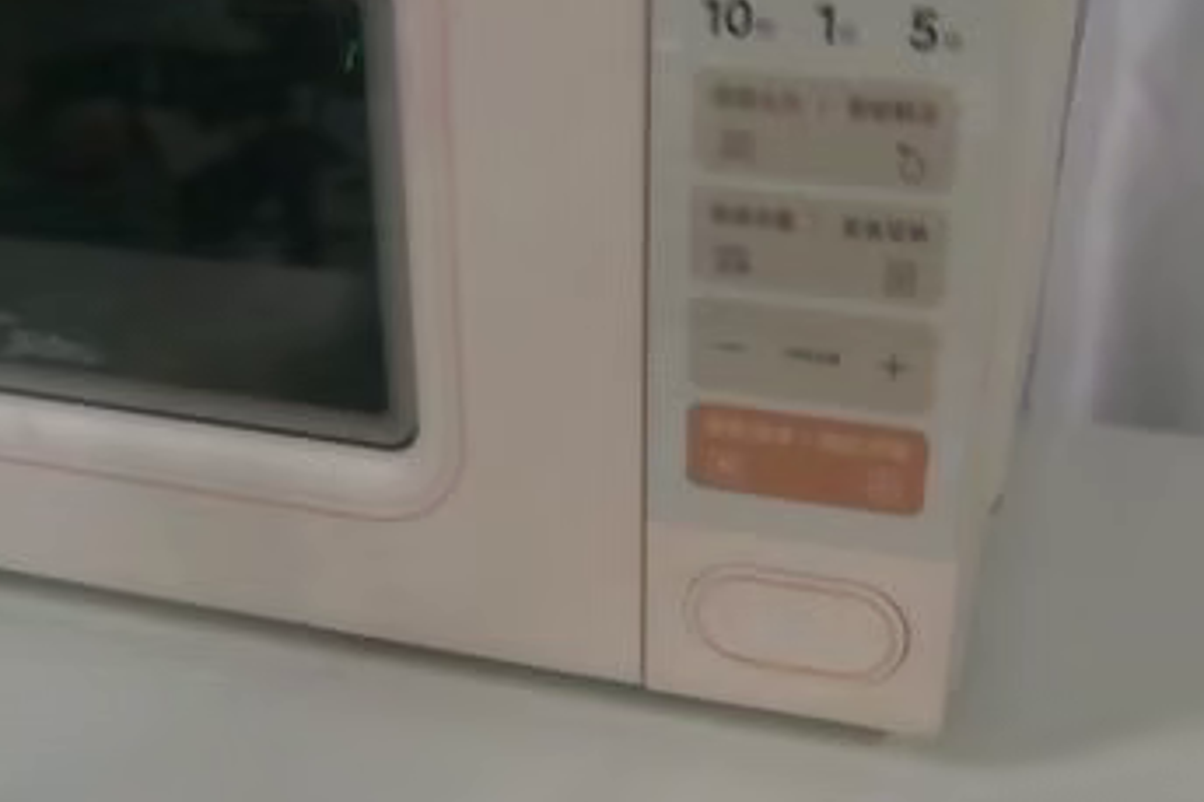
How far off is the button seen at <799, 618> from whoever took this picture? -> 343mm
